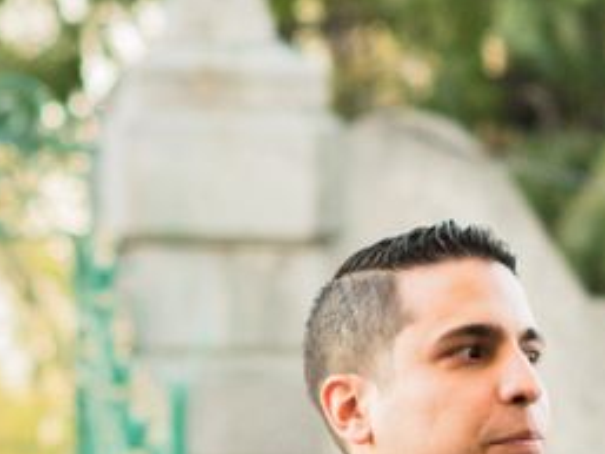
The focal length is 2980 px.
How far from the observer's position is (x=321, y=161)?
8723mm

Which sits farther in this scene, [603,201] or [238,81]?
[603,201]

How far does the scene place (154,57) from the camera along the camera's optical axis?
8679mm

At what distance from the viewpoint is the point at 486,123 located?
1348 centimetres

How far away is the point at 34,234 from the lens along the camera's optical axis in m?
9.49

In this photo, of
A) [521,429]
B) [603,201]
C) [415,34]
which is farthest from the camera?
[415,34]

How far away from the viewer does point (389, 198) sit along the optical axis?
9040 mm

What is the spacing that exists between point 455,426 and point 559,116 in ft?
34.1

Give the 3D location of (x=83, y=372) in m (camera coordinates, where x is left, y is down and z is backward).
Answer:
(0.66, 0.44, -8.96)

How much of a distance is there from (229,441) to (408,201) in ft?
3.42

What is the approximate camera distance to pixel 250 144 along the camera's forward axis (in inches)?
341

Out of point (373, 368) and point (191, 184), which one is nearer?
point (373, 368)

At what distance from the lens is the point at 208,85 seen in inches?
342

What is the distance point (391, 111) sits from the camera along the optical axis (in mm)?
9049

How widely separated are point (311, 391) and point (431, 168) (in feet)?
19.4

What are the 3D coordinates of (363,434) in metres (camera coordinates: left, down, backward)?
(-0.06, 0.22, -3.13)

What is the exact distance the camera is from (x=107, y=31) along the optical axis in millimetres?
13398

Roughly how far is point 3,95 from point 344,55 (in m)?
6.07

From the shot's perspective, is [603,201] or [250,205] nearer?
[250,205]

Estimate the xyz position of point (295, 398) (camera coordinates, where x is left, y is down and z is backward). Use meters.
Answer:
(0.02, 0.49, -8.53)

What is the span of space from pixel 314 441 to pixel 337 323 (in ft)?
17.6

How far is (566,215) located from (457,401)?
8464 millimetres

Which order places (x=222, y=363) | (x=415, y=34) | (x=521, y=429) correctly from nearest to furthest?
(x=521, y=429)
(x=222, y=363)
(x=415, y=34)
